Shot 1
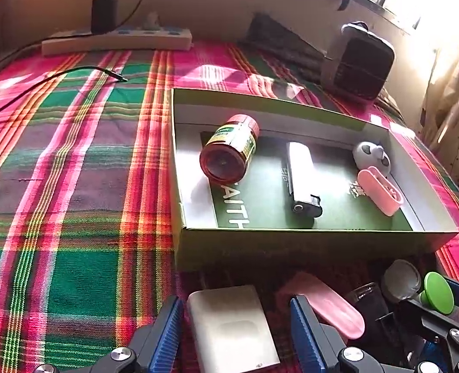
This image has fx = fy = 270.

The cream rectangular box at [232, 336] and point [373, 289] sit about 8.6 centimeters from each other.
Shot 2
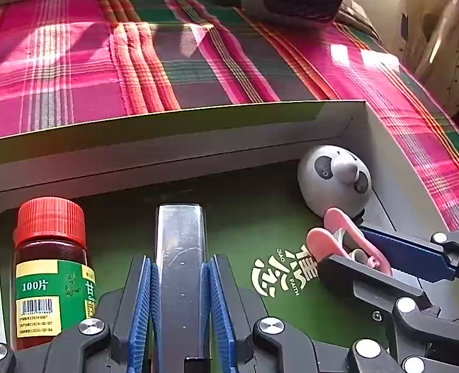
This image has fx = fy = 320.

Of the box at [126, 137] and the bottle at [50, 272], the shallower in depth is the bottle.
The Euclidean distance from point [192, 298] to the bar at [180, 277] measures 1.0 centimeters.
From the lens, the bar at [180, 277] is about 11.8 centimeters away.
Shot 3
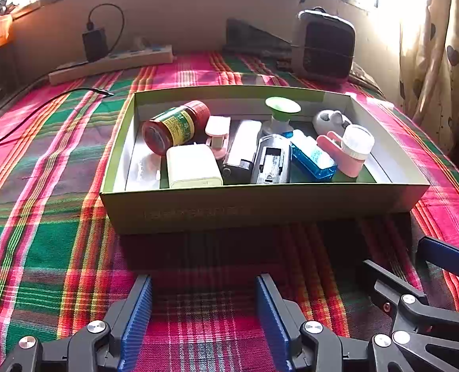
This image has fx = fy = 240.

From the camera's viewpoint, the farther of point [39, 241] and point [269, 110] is point [269, 110].
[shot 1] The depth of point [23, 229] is 12.6 centimeters.
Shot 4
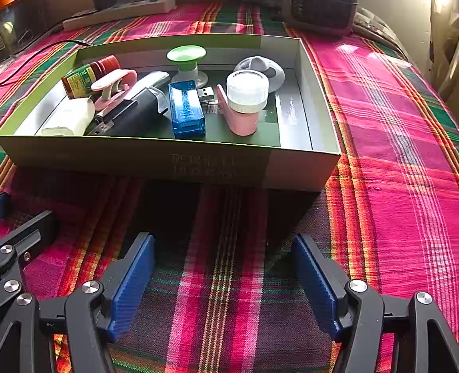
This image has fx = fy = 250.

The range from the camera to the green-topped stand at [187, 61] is 17.5 centimeters.
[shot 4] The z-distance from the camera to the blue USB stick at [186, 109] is 16.1 centimeters.
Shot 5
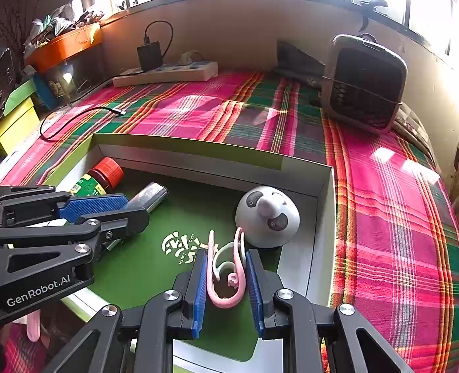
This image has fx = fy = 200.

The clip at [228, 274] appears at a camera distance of 11.4 centimeters.
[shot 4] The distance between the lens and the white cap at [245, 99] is 14.7 centimeters.
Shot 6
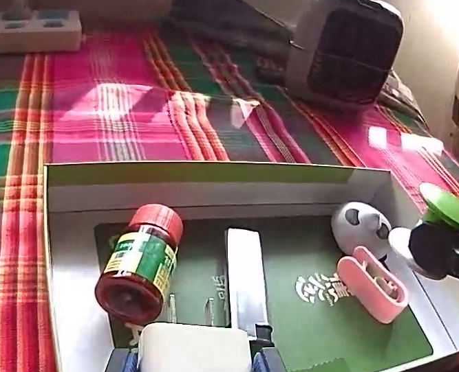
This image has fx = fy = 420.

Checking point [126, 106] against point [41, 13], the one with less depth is point [126, 106].
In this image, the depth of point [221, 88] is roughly 42.7 centimeters.
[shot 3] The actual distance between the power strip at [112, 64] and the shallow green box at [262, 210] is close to 42.6 centimeters.
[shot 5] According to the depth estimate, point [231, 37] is 37.4 centimeters from the camera.
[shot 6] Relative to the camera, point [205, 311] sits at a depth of 20.7 centimeters.
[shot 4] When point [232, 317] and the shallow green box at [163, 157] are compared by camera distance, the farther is the shallow green box at [163, 157].
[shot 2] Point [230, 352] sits 7.4 centimeters from the camera.
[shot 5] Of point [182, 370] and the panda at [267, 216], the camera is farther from the panda at [267, 216].
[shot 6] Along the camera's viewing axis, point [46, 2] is 46.0 centimeters out.
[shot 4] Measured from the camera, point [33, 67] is 27.3 centimeters away.
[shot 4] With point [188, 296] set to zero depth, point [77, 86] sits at 6.5 centimeters.
